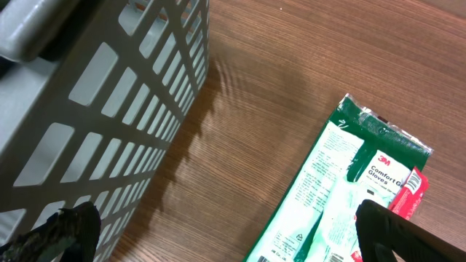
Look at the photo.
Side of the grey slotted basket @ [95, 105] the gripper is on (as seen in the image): right
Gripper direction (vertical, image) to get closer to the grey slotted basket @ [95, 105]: up.
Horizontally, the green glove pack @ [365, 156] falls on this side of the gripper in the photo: right
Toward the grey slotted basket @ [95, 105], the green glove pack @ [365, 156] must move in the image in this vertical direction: up.
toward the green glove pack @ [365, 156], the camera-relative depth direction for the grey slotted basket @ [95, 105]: farther
